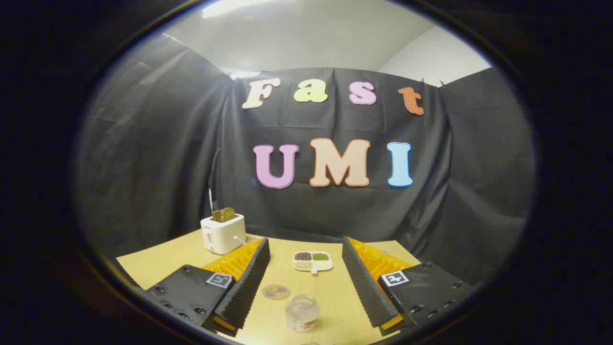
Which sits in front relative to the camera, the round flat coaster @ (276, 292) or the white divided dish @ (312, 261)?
The round flat coaster.
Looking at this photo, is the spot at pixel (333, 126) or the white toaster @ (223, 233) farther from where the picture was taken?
The spot at pixel (333, 126).
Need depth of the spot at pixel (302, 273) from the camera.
44.8 centimeters.
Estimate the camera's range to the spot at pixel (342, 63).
98.0 centimeters.
